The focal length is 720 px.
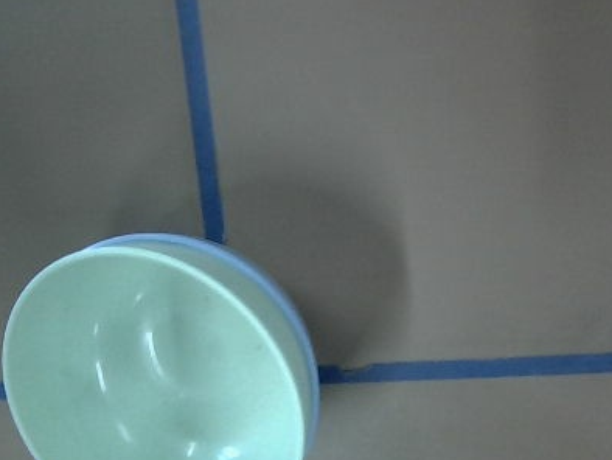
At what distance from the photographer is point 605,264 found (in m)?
0.316

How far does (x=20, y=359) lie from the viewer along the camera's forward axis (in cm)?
31.5

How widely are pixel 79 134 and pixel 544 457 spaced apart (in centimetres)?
26.9

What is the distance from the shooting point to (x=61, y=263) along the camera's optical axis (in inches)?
11.37

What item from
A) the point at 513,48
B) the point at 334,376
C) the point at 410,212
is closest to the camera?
the point at 513,48

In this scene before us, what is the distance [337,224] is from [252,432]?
0.357 feet

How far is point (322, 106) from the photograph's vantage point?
32.5cm

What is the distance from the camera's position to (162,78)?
0.335 meters

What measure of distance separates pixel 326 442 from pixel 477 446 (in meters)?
0.074

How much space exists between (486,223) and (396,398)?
0.096m

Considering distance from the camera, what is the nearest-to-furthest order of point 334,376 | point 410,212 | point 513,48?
point 513,48 < point 410,212 < point 334,376

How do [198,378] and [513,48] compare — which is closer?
[513,48]

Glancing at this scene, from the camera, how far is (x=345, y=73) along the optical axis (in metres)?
0.321

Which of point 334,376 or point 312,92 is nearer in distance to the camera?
point 312,92

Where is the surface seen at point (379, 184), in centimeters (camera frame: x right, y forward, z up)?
(3.3, 32.7, 2.1)

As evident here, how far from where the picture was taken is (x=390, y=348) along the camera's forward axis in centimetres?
34.1

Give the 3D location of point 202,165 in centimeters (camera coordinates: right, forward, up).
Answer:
(-4.8, 34.0, 3.0)

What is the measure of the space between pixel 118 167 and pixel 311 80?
0.329 feet

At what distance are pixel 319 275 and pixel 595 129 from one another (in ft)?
0.452

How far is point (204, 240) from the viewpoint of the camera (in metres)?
0.340

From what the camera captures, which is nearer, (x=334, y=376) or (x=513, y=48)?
(x=513, y=48)

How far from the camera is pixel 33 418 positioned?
0.322 metres

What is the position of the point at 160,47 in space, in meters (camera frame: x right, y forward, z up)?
(-0.065, 0.332, 0.081)
